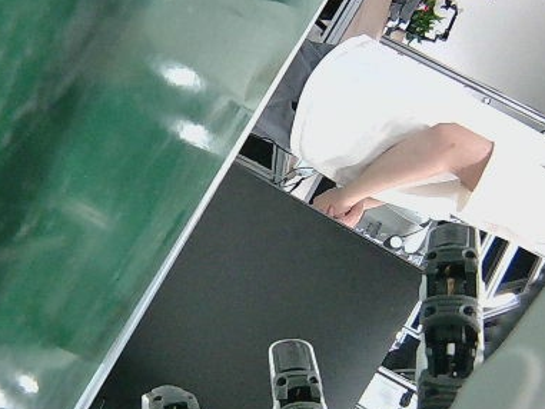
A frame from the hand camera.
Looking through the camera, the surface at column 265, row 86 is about 27.9 cm away.
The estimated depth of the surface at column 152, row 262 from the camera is 24.3 cm.
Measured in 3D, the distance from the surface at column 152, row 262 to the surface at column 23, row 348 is 10.7 cm.
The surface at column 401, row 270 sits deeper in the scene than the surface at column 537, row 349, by 46.1 cm.
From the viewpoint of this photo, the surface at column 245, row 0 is 16.4 cm away.
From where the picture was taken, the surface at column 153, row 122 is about 14.4 cm away.
